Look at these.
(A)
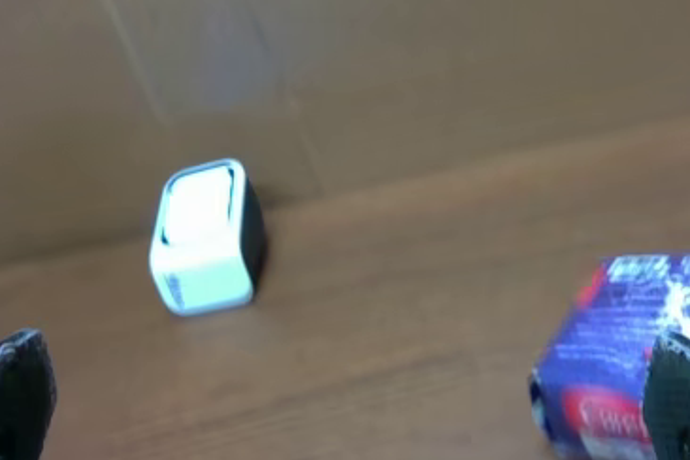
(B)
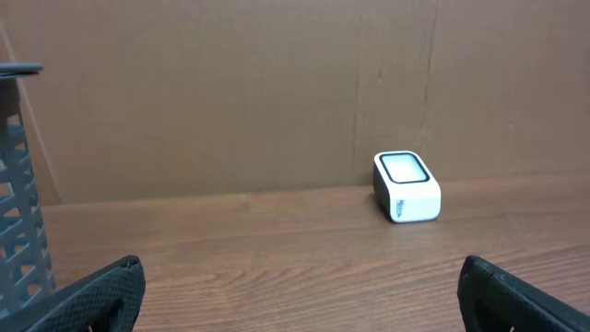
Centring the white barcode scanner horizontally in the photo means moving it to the left.
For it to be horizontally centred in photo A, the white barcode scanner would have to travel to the right.
